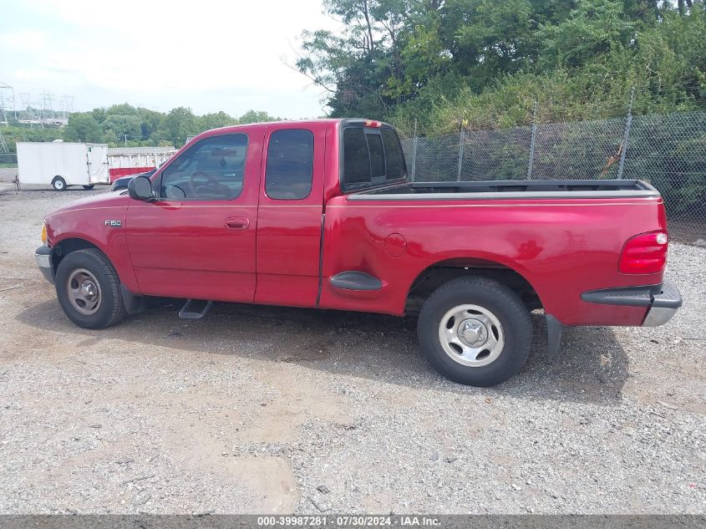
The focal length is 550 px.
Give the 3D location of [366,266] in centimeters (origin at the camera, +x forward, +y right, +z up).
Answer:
(437, 11, -1)

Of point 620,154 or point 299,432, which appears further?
point 620,154

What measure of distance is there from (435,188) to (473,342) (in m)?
2.30

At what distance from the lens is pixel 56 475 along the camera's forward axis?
3.12 meters

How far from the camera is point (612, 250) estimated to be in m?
3.63

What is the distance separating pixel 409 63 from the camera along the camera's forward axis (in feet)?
80.9

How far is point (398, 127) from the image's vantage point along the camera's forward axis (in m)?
22.4

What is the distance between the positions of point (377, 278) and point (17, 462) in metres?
2.67

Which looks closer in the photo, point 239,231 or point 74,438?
point 74,438

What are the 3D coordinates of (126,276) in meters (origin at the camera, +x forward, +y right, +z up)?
(5.30, -2.20, -0.11)

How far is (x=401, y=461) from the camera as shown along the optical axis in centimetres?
319

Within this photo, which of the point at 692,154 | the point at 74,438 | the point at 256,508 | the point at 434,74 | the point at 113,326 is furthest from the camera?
the point at 434,74

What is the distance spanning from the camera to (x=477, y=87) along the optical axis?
21.6m

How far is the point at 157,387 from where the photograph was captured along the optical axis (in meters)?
4.24

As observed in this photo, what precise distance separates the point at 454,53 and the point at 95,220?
21163mm

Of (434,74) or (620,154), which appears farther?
(434,74)

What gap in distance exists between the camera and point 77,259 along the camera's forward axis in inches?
214

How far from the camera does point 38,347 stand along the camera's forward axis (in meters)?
5.16

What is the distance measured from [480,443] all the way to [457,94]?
1966 centimetres

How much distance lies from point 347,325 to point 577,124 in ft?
28.9

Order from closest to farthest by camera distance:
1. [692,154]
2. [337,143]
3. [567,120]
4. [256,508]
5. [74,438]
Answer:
[256,508]
[74,438]
[337,143]
[692,154]
[567,120]

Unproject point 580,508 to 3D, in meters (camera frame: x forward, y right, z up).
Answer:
(2.77, 1.15, -1.24)

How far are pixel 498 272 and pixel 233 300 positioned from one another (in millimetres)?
2329
